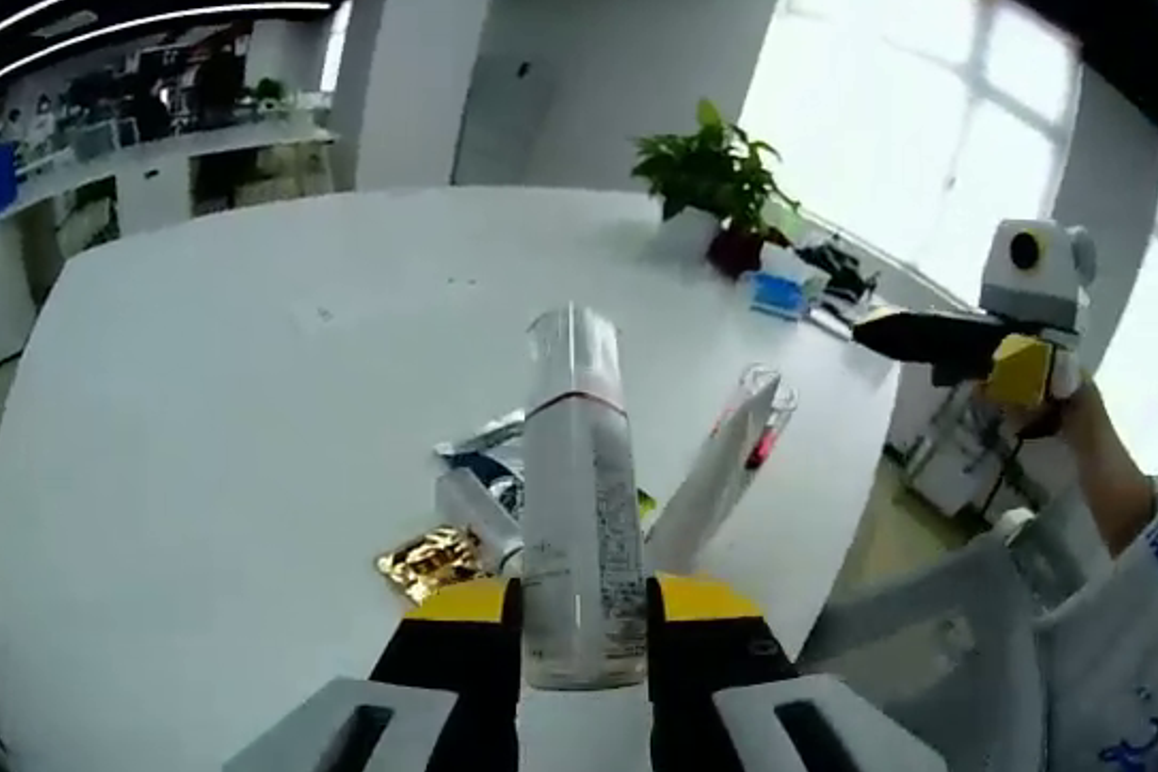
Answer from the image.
Input: Say the depth of the bottle at (579, 521). Reply in plain English.
Output: The bottle at (579, 521) sits about 11.3 cm away.
Input: Could you tell me the width of the bottle at (579, 521)? Reply in plain English.
Output: 3.0 cm wide.
